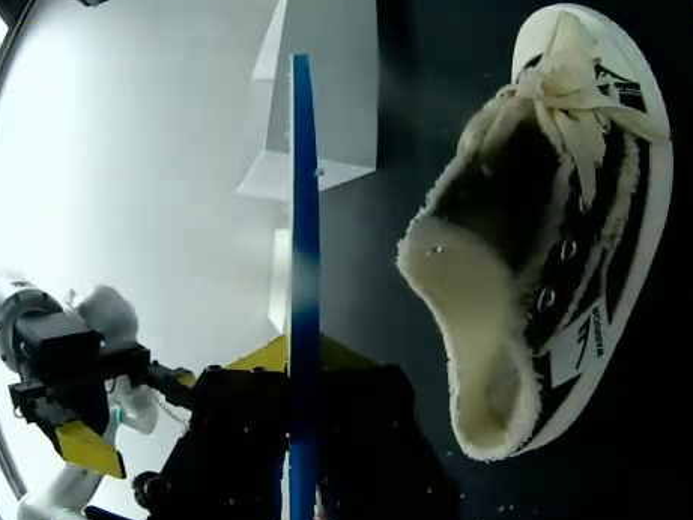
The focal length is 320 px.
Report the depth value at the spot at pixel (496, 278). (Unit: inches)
3.9 inches

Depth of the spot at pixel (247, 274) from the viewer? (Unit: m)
1.523 meters

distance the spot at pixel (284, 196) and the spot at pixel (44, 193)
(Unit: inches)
56.9 inches

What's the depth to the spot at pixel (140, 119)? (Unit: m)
1.207 meters

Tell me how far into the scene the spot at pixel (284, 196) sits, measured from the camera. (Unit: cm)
65.0 centimeters

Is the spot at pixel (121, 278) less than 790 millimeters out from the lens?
No

